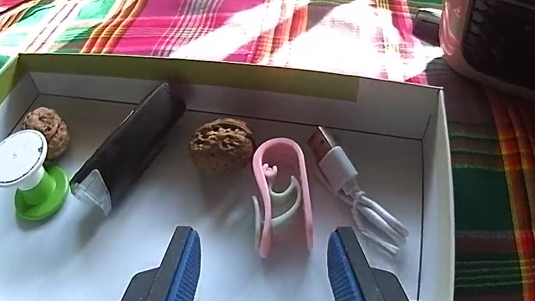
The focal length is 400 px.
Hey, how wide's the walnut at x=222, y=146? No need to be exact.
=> 1 inch.
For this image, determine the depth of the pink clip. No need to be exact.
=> 6 inches.
